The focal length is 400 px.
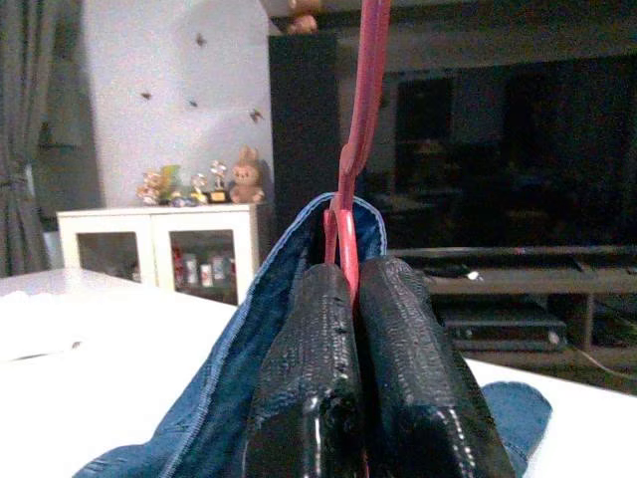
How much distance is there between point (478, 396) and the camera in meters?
0.057

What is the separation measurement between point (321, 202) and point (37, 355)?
66.9cm

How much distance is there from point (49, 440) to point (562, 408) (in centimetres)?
51.5

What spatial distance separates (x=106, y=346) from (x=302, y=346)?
680 millimetres

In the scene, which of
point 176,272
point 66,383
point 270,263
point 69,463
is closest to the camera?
point 270,263

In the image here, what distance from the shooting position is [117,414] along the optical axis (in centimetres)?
43.4

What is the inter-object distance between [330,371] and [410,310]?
0.065ft

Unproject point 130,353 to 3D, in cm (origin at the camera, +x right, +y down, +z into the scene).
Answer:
(-28.2, 17.7, 60.2)

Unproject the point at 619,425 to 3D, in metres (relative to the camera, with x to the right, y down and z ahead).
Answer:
(0.286, 0.181, 0.383)

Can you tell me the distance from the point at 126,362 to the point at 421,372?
1.986 feet

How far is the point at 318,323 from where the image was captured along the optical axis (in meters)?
0.065

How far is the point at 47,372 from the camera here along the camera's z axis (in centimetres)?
54.7

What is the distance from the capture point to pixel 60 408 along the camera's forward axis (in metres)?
0.454

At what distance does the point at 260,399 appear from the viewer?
59 mm

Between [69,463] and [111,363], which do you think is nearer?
[69,463]

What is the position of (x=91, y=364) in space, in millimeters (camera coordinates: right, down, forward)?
(-321, 183, 566)

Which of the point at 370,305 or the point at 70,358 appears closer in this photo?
the point at 370,305

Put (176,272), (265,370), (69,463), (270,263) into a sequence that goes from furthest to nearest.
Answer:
1. (176,272)
2. (69,463)
3. (270,263)
4. (265,370)

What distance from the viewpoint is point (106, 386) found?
499mm

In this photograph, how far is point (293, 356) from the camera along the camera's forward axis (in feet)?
0.202

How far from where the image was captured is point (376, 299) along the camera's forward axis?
7.6 cm

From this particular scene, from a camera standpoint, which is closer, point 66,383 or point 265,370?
point 265,370
